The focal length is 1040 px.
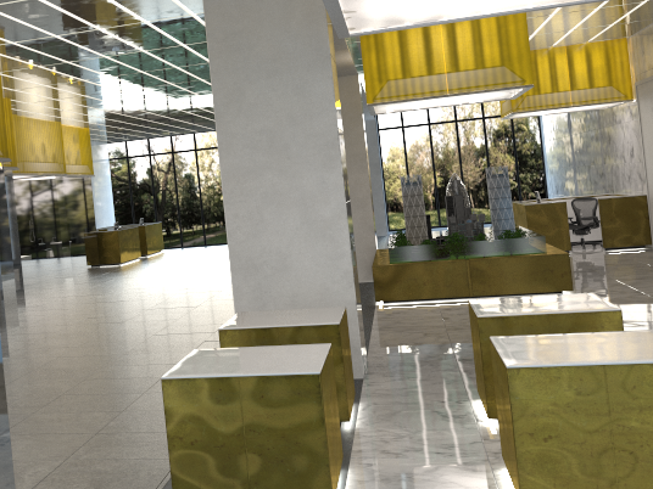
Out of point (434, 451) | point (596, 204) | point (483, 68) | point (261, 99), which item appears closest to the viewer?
point (434, 451)

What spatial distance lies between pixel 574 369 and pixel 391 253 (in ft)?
48.2

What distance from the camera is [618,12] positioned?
2671 cm

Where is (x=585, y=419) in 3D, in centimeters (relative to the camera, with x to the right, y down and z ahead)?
(177, 126, 857)

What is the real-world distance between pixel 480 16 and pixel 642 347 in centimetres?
371

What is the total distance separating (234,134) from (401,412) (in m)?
4.48

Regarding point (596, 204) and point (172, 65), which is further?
point (596, 204)

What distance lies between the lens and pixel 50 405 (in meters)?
13.7

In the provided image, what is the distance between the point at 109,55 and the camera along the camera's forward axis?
22340 millimetres

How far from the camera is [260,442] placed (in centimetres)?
873

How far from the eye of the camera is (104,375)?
15.9 m

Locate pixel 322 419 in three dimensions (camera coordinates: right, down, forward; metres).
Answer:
(-0.06, 1.38, 8.69)

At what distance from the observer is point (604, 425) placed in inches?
337

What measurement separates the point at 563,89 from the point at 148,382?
68.4ft

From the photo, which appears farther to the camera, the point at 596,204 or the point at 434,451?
the point at 596,204

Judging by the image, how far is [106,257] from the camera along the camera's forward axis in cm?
4373

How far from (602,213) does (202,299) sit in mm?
12226

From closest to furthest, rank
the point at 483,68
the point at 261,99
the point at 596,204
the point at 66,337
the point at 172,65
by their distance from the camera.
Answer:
the point at 261,99 < the point at 66,337 < the point at 483,68 < the point at 172,65 < the point at 596,204

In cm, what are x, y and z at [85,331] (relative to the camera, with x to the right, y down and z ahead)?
(-492, 187, 2160)

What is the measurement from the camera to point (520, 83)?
72.8 feet

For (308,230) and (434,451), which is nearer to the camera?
(434,451)

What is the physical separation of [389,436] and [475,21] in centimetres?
1267

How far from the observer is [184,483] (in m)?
8.79
